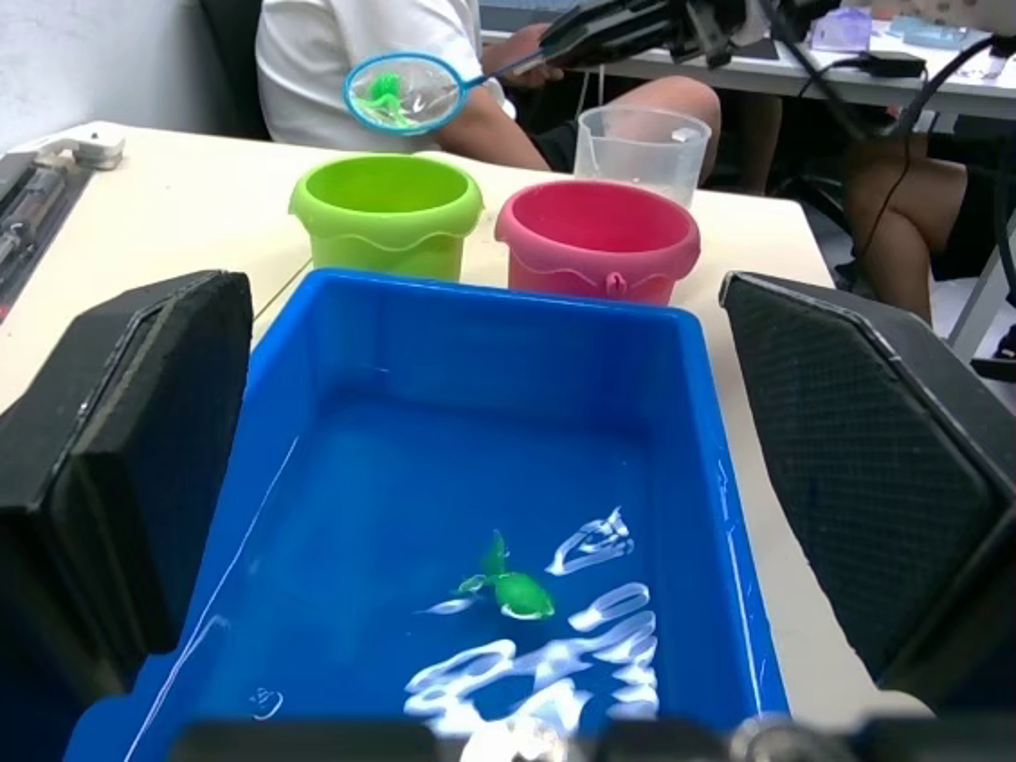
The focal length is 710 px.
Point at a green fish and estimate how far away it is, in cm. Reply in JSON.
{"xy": [521, 598], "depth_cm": 26.5}
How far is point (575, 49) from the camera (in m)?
0.42
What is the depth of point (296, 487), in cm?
32.0
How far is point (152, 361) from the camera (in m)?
0.07
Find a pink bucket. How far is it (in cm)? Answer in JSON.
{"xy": [613, 222], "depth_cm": 44.5}
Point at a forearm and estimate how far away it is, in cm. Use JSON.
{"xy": [485, 136], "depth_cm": 83.8}
